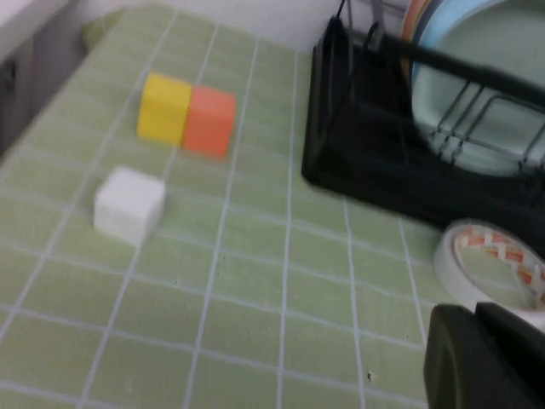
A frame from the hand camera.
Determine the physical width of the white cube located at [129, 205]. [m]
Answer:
roughly 0.044 metres
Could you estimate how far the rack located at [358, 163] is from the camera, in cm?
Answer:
roughly 43.5 centimetres
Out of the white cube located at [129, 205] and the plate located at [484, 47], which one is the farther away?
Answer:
the plate
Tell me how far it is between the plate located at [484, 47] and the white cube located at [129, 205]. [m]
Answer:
roughly 0.358 metres
